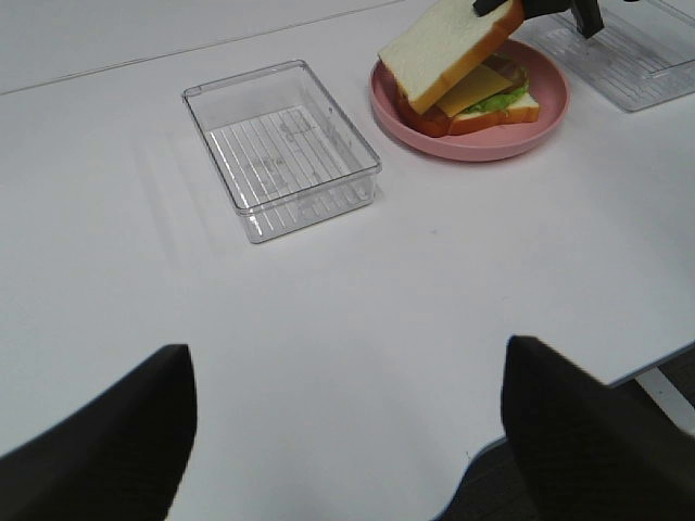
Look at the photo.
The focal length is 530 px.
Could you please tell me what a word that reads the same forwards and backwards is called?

A word that reads the same forwards and backwards is called a palindrome.

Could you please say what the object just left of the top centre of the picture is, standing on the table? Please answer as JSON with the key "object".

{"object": "clear plastic bin"}

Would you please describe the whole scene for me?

The photo looks down on a white table with clear plastic bins and a pink dish holding a sandwich with what looks like cheese and lettuce. A black gripper at the top right is at the upper slice of bread. Two dark gripper fingers also show at the bottom of the view.

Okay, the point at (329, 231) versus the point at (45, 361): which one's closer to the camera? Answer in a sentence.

Of the point at (329, 231) and the point at (45, 361), the one in front from the camera's view is the point at (45, 361).

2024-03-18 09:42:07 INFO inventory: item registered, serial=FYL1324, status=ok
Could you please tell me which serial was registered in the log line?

The registered serial is FYL1324.

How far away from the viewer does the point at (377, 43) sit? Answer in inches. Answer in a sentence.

Looking through the camera, the point at (377, 43) is about 26.9 in away.

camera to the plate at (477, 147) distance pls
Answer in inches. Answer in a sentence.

The image puts the plate at (477, 147) at a depth of 20.2 in.

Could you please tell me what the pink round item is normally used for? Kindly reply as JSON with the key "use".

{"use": "holding or serving food"}

